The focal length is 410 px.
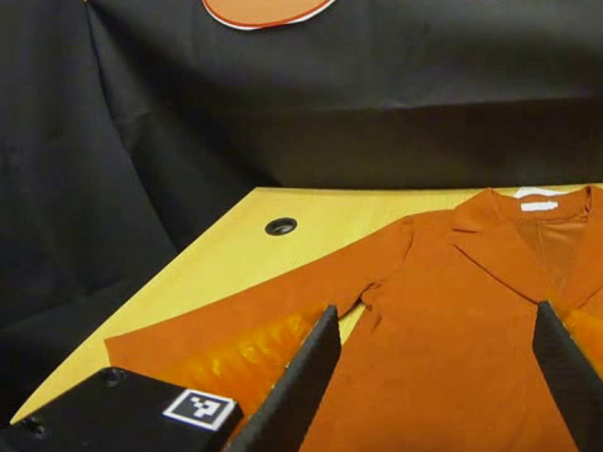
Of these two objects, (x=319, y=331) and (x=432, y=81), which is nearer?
(x=319, y=331)

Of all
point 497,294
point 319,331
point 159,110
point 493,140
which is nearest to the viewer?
point 319,331

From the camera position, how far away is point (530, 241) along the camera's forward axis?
0.454m

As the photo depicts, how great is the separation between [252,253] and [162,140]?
14.01 inches

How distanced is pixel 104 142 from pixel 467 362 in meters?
0.745

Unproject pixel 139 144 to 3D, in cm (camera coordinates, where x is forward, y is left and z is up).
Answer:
(78.2, 34.5, 16.5)

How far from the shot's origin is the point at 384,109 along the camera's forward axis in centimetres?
56.5

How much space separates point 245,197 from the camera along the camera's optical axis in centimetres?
81.4

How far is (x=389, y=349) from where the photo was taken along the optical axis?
0.380m

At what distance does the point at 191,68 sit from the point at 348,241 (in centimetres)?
43.1

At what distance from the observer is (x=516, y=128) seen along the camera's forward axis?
502 mm

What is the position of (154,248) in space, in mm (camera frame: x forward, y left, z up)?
(849, 325, -67)

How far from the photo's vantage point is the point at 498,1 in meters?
0.401

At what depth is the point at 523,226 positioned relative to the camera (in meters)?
0.488

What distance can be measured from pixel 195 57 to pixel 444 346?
0.626 metres

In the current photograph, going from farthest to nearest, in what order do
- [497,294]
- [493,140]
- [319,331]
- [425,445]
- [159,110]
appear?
1. [159,110]
2. [493,140]
3. [497,294]
4. [425,445]
5. [319,331]

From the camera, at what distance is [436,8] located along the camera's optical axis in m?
0.443

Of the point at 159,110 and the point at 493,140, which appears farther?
the point at 159,110

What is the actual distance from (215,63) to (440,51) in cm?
37.8

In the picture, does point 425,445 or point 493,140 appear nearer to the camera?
point 425,445

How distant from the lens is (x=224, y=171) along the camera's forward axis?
0.826 m

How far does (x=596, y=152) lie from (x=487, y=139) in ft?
0.580

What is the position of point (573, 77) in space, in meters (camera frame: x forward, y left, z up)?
(0.412, -0.355, 0.220)
